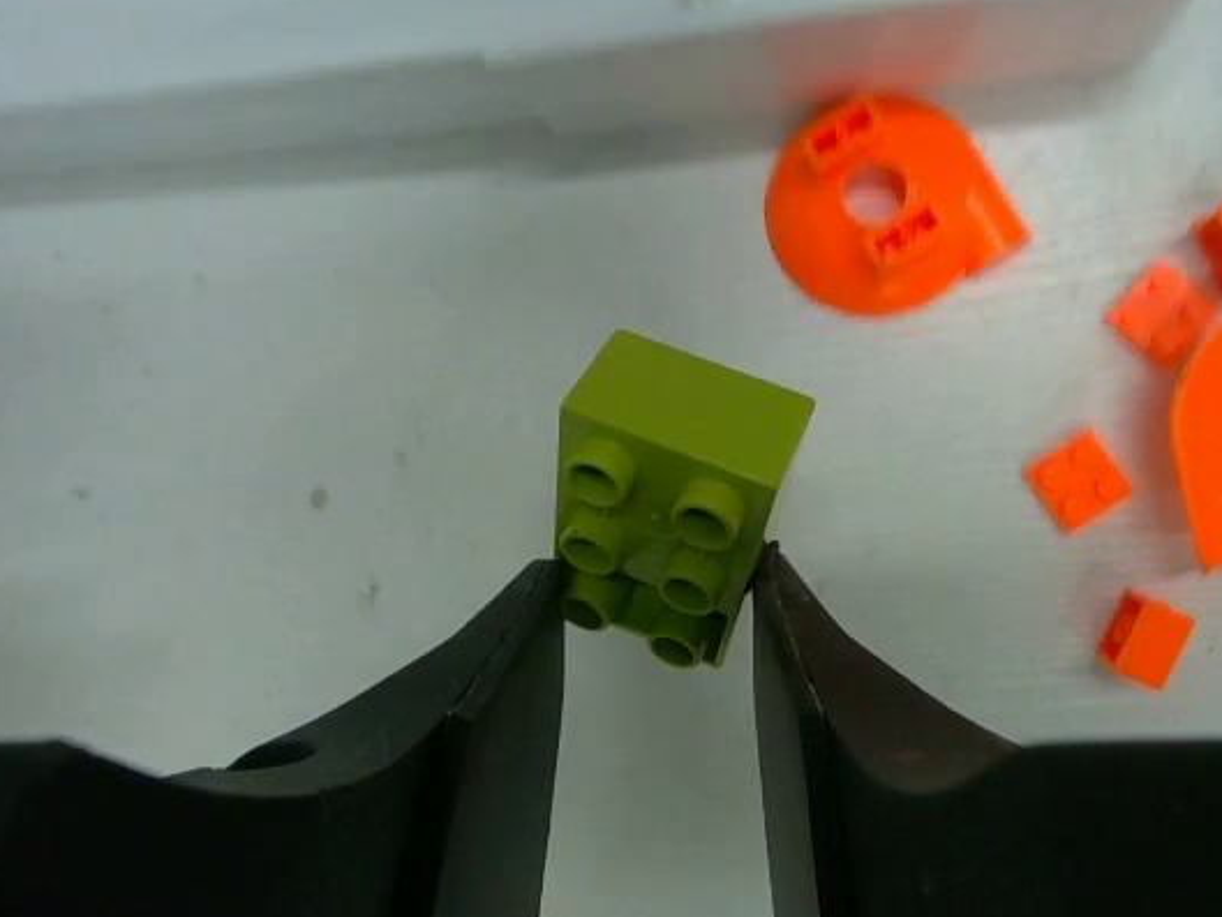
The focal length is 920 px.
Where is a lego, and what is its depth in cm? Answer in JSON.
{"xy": [680, 442], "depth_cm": 11.5}
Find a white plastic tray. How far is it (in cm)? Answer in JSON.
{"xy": [125, 31], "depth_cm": 23.2}
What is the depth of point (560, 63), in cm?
17.0
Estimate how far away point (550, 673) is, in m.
0.129
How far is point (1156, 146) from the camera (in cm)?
18.7
